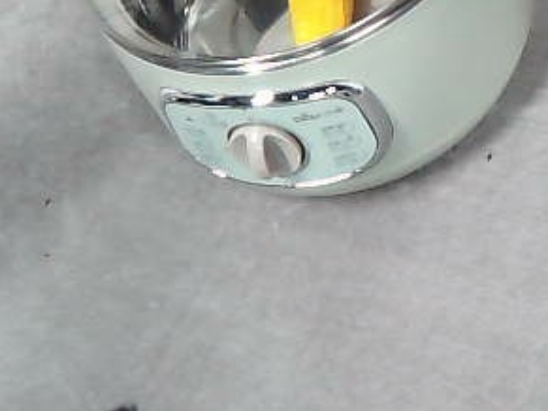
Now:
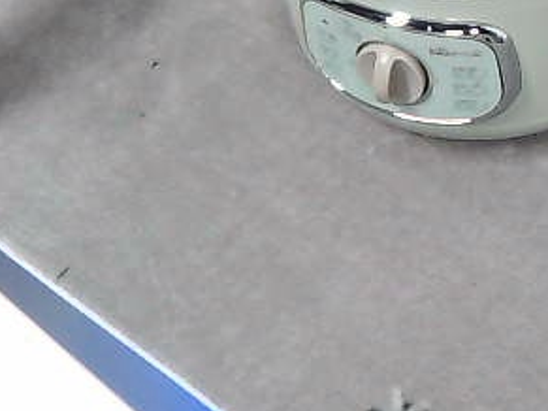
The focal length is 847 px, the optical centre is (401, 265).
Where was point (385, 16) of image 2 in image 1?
[247, 98]
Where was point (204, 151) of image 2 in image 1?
[116, 272]
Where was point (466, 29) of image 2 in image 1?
[324, 89]
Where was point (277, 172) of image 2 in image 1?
[191, 272]
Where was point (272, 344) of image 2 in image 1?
out of view
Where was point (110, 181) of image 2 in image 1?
[31, 328]
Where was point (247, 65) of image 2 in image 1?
[137, 177]
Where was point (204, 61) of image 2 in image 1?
[95, 185]
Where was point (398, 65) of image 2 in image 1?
[268, 140]
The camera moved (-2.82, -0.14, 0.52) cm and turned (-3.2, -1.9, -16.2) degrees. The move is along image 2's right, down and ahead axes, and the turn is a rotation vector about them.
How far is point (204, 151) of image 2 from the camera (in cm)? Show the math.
Same point in image 1: (116, 272)
Lens distortion: small
Without the rotation = (116, 272) rotated by (3.2, 1.9, 16.2) degrees = (161, 150)
Shift in x = 161 − 204 = -43 px
Pixels from centre = 161 − 401 = -240 px
Depth = (focal length × move right − pixels from centre × move ahead) ÷ shift = (847 × (-2.82) − (-240) × 0.52) ÷ (-43) = (-2388.54 − (-124.8)) ÷ (-43) = -2263.74 ÷ (-43) = 52.6 cm
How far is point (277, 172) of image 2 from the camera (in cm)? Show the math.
Same point in image 1: (191, 272)
Lens distortion: small
Without the rotation = (191, 272) rotated by (3.2, 1.9, 16.2) degrees = (233, 171)
Shift in x = 233 − 277 = -44 px
Pixels from centre = 233 − 401 = -168 px
Depth = (focal length × move right − pixels from centre × move ahead) ÷ shift = (847 × (-2.82) − (-168) × 0.52) ÷ (-44) = (-2388.54 − (-87.36)) ÷ (-44) = -2301.18 ÷ (-44) = 52.3 cm
